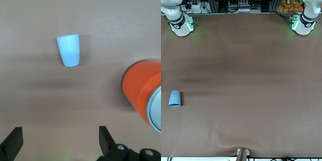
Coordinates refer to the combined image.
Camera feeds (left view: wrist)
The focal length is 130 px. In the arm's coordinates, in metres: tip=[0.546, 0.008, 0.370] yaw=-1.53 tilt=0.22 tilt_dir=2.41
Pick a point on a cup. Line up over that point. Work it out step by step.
Cup: at (68, 50)
Where the gripper would land: (80, 71)
Gap right in the picture ≈ -0.034 m
Gap up in the picture ≈ 0.084 m
Picture right, in the arm's axes = (cos(yaw), sin(yaw)) = (cos(-1.53), sin(-1.53)) = (0.041, -0.999)
Picture up, in the arm's axes = (-sin(yaw), cos(yaw)) = (0.999, 0.041)
Move = gap right · picture right + gap up · picture up = -0.034 · (0.041, -0.999) + 0.084 · (0.999, 0.041) = (0.083, 0.037) m
Target = tip + move = (0.546, 0.008) + (0.083, 0.037) = (0.629, 0.045) m
Length of the move = √(0.083² + 0.037²) = 0.091 m
Lined up to begin with (within 0.02 m)? 0.091 ≥ 0.02, so no
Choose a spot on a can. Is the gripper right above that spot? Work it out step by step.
Can: at (149, 97)
Where the gripper would land: (80, 71)
Gap right in the picture ≈ 0.181 m
Gap up in the picture ≈ -0.023 m
Picture right, in the arm's axes = (cos(yaw), sin(yaw)) = (cos(-1.53), sin(-1.53)) = (0.041, -0.999)
Picture up, in the arm's axes = (-sin(yaw), cos(yaw)) = (0.999, 0.041)
Move = gap right · picture right + gap up · picture up = 0.181 · (0.041, -0.999) + (-0.023) · (0.999, 0.041) = (-0.016, -0.182) m
Target = tip + move = (0.546, 0.008) + (-0.016, -0.182) = (0.530, -0.174) m
Length of the move = √((-0.016)² + (-0.182)²) = 0.183 m
Lined up (within 0.02 m)? 0.183 ≥ 0.02, so no
